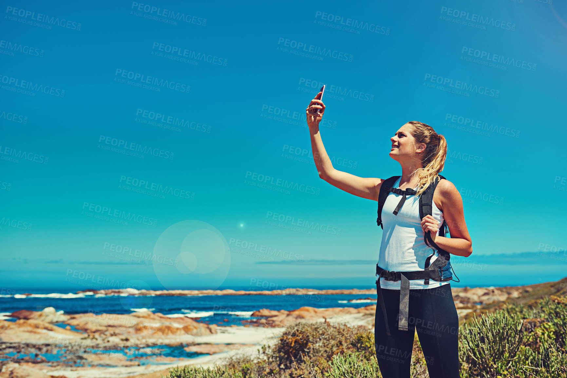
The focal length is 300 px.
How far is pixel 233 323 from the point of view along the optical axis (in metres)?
24.8

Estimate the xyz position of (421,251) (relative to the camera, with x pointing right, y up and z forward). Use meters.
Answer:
(0.70, -0.32, 1.54)

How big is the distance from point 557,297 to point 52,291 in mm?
60744

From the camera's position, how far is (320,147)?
1.86 meters

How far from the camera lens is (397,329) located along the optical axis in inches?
63.1

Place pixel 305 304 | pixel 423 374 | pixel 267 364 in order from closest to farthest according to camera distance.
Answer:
pixel 423 374 → pixel 267 364 → pixel 305 304

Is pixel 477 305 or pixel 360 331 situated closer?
pixel 360 331

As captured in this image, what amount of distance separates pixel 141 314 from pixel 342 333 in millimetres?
27257

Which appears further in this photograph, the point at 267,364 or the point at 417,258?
the point at 267,364

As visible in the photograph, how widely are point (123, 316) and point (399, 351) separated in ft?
112

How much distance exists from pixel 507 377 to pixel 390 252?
269cm

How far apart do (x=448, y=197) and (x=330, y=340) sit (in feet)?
14.6

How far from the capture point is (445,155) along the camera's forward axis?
176 centimetres

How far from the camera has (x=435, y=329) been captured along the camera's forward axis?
1513 mm

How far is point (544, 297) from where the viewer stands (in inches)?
321

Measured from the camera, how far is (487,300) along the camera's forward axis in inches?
759

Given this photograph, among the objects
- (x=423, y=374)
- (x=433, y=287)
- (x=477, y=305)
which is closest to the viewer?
(x=433, y=287)

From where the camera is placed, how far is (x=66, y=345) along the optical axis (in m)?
18.7

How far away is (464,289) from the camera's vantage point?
78.6ft

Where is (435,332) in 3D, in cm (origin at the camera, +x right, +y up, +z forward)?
(76, -71, 152)

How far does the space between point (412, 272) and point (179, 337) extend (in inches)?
860

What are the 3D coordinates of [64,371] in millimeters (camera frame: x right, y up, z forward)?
(-9641, -8053, 13430)

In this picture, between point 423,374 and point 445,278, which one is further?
point 423,374
